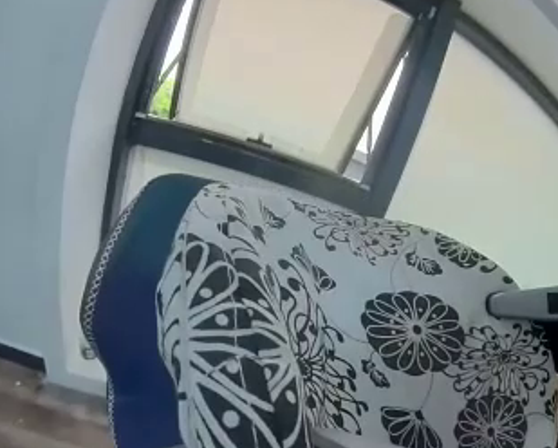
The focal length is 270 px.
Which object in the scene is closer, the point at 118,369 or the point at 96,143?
the point at 118,369

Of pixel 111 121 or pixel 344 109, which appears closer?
pixel 111 121

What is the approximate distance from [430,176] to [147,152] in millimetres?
1070

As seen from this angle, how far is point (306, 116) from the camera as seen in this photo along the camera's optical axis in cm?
117.9

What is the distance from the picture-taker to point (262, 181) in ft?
3.19

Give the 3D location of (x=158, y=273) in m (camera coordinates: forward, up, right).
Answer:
(0.370, -0.066, -0.175)

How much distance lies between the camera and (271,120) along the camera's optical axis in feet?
3.88

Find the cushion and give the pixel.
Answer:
(309, 362)

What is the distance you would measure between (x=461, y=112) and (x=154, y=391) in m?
1.38

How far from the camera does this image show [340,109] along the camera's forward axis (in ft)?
3.83

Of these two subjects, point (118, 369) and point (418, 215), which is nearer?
point (118, 369)

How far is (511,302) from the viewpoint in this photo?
0.20 meters

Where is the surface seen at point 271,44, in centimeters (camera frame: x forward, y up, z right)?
(105.2, 72.2, -2.6)

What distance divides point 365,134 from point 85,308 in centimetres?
120.0

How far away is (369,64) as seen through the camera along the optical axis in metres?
1.08

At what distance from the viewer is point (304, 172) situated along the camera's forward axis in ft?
3.14

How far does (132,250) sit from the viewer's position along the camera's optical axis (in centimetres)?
34.5

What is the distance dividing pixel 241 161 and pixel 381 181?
1.602ft
